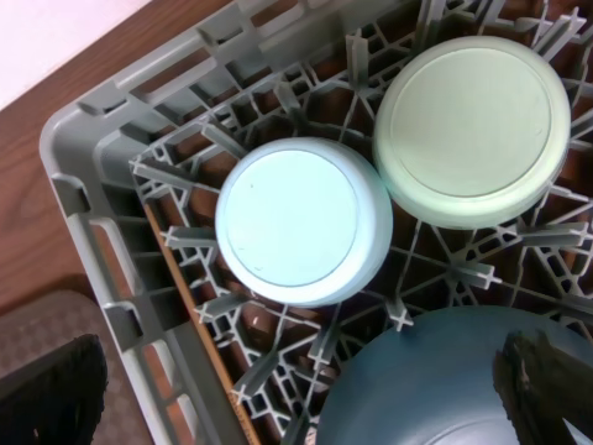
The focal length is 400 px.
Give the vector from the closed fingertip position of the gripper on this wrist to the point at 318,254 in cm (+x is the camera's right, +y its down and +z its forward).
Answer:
(1.3, -1.6, 13.4)

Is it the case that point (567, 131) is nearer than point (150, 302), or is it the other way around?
point (567, 131)

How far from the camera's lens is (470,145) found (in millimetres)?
216

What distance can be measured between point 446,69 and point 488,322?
0.142 meters

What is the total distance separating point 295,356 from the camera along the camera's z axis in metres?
0.314

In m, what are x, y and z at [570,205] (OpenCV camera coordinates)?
(0.195, -0.012, 0.284)

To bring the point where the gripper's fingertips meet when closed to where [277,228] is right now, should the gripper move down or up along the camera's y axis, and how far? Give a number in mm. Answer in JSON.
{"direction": "up", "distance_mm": 31}

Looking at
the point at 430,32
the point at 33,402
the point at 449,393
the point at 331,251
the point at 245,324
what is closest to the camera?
the point at 33,402

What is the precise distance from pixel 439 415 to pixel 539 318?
91 mm

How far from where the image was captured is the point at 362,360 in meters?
0.243

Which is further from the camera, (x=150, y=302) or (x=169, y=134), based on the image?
(x=169, y=134)

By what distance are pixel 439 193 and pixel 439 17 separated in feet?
0.395

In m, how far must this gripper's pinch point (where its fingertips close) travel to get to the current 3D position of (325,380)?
0.223

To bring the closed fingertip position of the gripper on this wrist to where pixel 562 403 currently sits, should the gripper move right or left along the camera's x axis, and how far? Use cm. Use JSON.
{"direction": "right", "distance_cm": 5.0}

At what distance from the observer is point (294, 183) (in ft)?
0.769

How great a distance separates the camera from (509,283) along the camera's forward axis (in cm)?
28.2

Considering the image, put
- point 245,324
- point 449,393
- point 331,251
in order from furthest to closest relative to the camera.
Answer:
point 245,324
point 331,251
point 449,393

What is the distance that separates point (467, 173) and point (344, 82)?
14.5cm

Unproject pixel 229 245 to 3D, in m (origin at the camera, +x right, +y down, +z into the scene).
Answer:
(-0.041, 0.014, 0.243)

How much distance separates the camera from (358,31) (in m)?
0.295

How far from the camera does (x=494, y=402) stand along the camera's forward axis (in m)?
0.190

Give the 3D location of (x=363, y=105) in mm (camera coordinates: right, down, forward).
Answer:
(53, -92, 314)

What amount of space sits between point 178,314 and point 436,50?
0.843ft

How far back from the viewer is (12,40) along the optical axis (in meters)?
0.335

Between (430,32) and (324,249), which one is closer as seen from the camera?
(324,249)

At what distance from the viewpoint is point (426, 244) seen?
11.92 inches

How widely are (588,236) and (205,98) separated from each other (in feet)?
0.984
